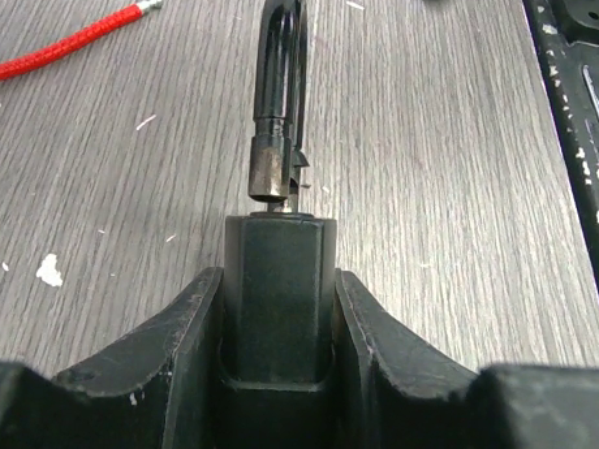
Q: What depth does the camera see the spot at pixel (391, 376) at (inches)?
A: 2.9 inches
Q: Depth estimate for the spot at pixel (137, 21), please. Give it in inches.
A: 8.3 inches
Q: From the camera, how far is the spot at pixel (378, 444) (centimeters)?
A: 7.6 centimeters
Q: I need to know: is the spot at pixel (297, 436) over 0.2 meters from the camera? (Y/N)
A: N
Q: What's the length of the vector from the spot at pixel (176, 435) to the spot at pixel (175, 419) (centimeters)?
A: 0.3 centimeters
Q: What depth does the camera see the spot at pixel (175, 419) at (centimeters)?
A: 8.3 centimeters
